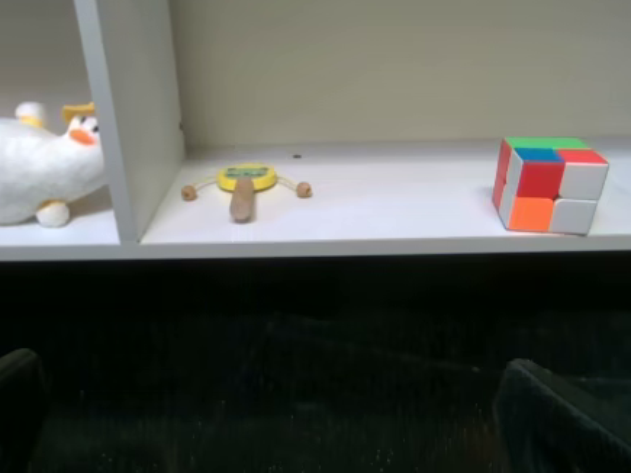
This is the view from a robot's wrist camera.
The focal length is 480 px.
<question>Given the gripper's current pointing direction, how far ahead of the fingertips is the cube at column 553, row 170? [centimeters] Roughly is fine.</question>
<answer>19 cm</answer>
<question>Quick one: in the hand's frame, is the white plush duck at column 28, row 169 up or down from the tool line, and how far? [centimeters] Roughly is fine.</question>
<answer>down 5 cm</answer>
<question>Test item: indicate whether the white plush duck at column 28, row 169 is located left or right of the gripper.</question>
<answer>left</answer>
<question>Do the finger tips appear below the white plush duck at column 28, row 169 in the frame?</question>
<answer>yes</answer>
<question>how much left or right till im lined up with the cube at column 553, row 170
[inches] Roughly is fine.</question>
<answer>right 7 in</answer>
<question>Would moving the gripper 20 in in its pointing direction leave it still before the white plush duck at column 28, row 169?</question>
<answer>no</answer>
